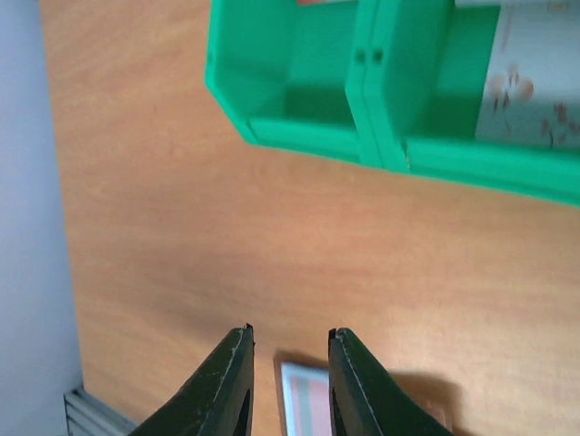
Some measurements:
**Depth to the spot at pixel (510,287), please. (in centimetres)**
21.9

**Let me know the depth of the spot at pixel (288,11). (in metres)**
0.277

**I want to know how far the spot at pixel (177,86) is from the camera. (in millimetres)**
387

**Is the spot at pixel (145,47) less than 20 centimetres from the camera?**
No

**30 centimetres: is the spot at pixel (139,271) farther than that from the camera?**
Yes

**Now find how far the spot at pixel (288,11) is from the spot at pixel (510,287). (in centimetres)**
24.8

